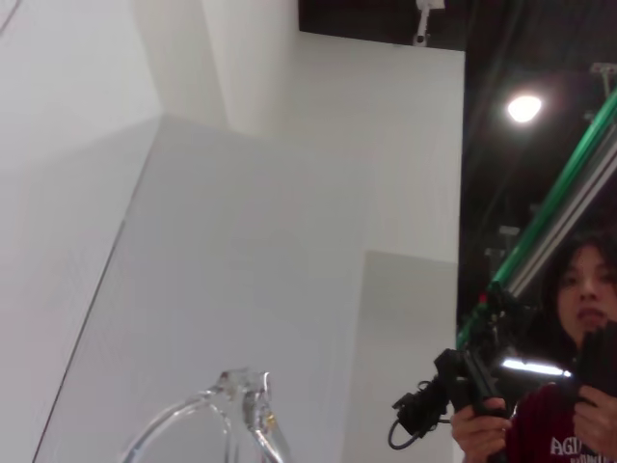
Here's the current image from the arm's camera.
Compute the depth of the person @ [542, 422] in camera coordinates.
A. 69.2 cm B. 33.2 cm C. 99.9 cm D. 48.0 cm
C
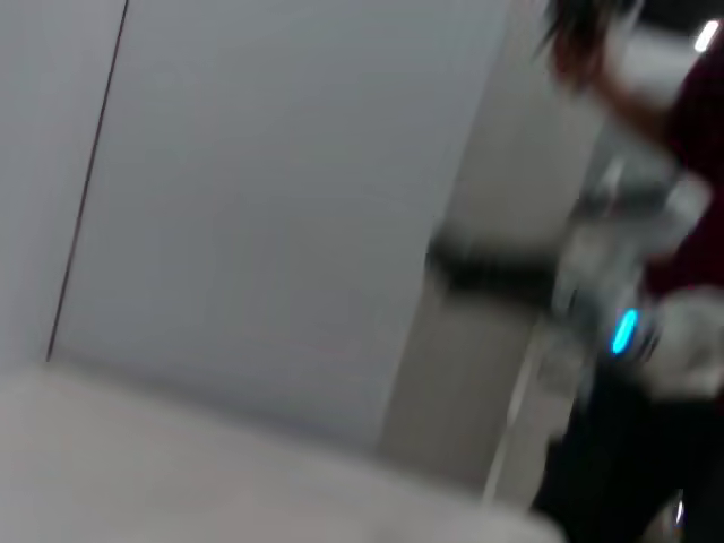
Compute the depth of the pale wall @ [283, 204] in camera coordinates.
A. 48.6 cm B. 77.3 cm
B
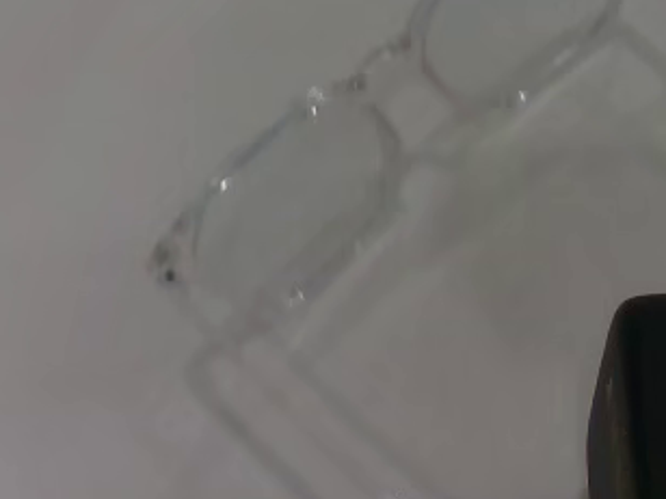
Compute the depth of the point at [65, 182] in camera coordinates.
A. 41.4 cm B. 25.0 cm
A
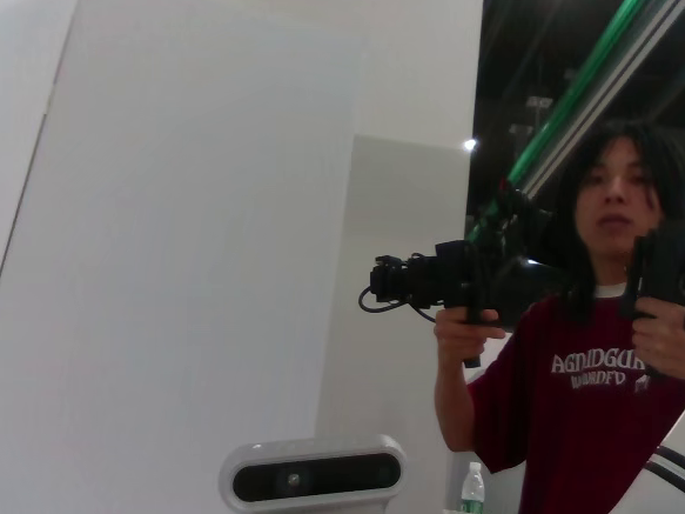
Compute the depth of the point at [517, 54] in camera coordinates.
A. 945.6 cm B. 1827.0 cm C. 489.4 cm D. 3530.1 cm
C
